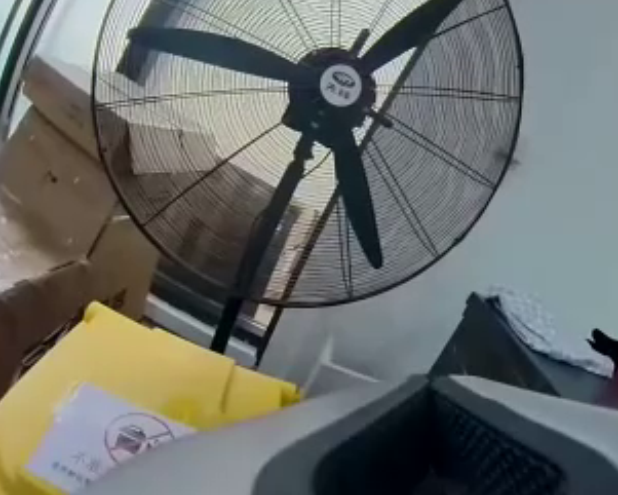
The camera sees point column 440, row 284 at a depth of 86cm.
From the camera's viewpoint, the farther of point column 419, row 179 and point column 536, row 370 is point column 419, row 179.
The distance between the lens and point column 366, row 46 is 46cm.
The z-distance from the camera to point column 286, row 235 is 63cm.
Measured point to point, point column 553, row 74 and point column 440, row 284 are 74cm apart.
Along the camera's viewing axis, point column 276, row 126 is 53cm out.
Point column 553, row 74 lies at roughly 63cm from the camera.
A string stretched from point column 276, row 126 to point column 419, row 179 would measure 28cm.
